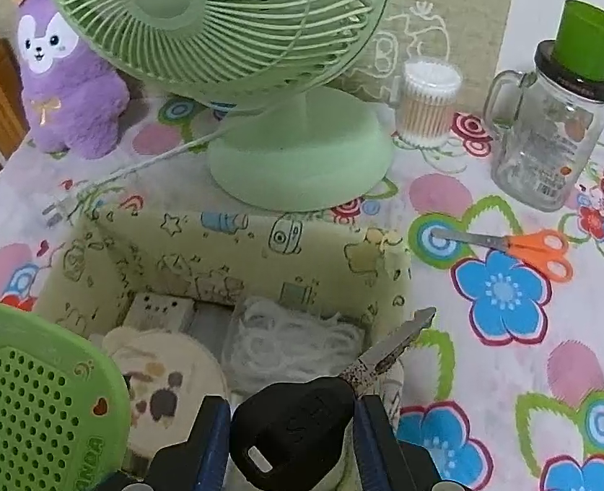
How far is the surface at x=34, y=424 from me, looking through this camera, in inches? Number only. 4.3
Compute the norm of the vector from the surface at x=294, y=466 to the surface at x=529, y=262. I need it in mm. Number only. 296
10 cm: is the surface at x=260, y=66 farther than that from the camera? yes
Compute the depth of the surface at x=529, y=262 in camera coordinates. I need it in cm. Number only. 33.2
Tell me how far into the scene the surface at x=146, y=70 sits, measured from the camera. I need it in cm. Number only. 25.3
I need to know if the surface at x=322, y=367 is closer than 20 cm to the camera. no
